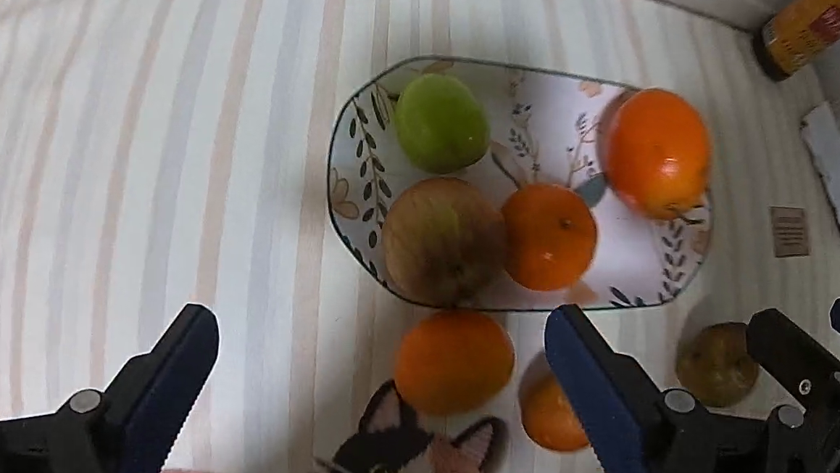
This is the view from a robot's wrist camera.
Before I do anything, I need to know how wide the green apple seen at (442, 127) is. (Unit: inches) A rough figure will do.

2 inches

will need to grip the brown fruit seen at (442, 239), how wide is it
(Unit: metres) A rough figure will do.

Around 0.06 metres, I'd say.

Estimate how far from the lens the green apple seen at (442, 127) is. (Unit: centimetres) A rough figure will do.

Looks like 24 centimetres.

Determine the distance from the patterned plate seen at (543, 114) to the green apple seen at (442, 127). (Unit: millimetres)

Roughly 97 millimetres in a straight line.

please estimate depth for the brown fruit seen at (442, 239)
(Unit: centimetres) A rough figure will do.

Somewhere near 20 centimetres.

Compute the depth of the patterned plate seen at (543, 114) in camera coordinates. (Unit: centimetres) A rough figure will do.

Looks like 29 centimetres.

